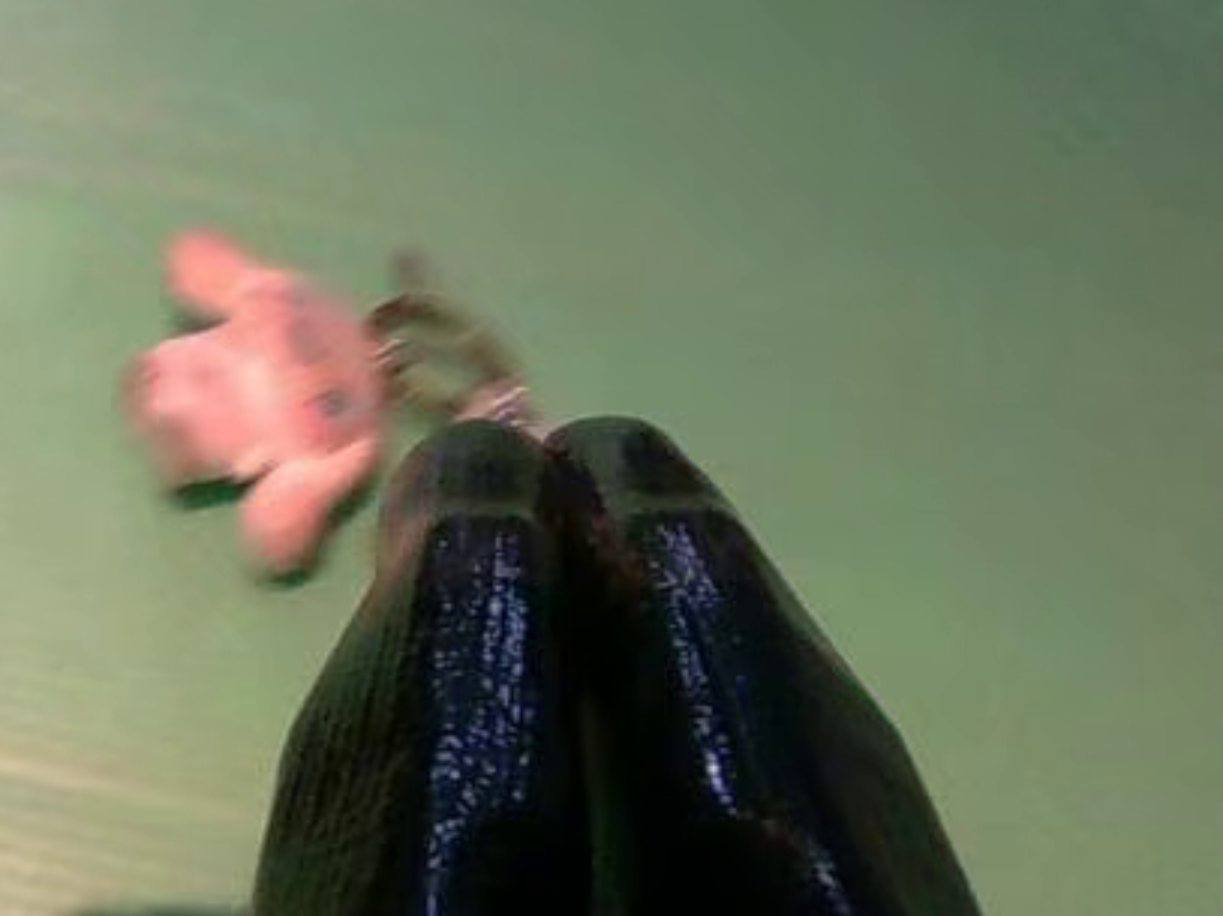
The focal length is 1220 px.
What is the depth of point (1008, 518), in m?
0.21
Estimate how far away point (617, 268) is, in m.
0.22
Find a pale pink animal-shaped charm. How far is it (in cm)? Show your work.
Pixel: (262, 397)
Edges: (166, 341), (364, 478)
Size in pixels = √((364 − 166)² + (478 − 341)²) = 241 px
Real size ≈ 3.4 cm
Distance = focal length × real size ÷ size in pixels = 1220 × 3.4 ÷ 241 = 17.2 cm
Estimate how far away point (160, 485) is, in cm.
17.3
